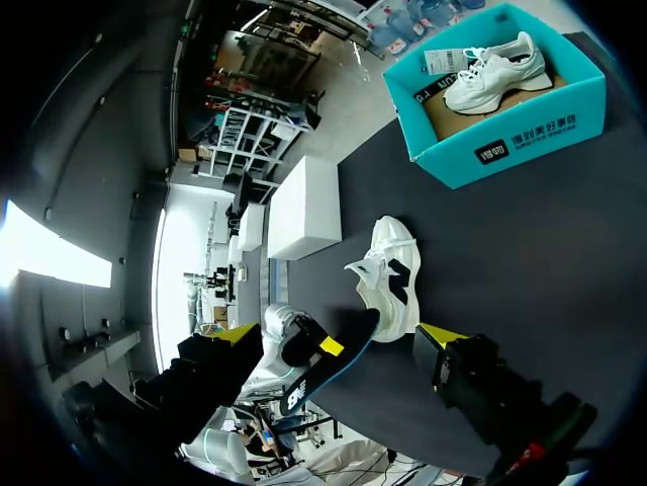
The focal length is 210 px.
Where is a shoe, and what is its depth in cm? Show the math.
Location: (387, 270)
Opposite edges: (357, 290), (419, 266)
Size in pixels = sqrt((419 - 357)^2 + (290 - 266)^2) = 66 px
Physical size ≈ 14.7 cm
Distance = focal length * physical size / size in pixels = 210 * 14.7 / 66 = 46.8 cm
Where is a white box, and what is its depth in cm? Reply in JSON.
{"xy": [304, 207], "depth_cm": 64.2}
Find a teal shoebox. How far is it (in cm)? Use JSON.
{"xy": [486, 146], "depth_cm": 24.2}
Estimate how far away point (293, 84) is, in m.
3.696
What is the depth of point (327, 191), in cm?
71.2
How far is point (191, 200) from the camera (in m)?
3.910
